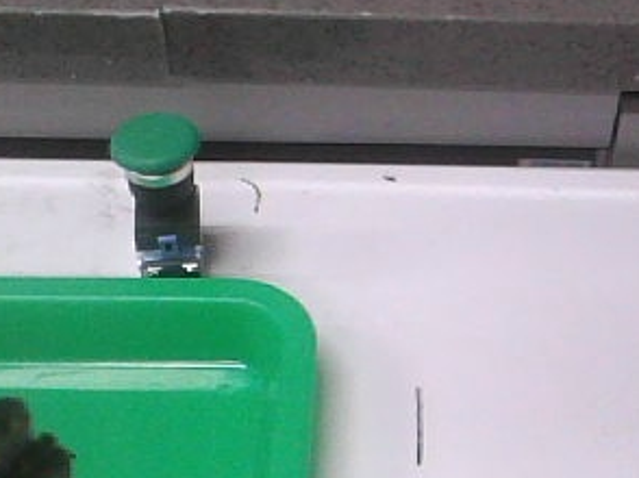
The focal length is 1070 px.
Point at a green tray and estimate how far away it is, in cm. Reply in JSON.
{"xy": [174, 383], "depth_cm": 45.1}
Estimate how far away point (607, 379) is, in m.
0.458
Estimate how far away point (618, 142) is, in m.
0.563
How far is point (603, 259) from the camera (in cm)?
51.3
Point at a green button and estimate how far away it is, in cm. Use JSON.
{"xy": [155, 144], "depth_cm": 45.7}
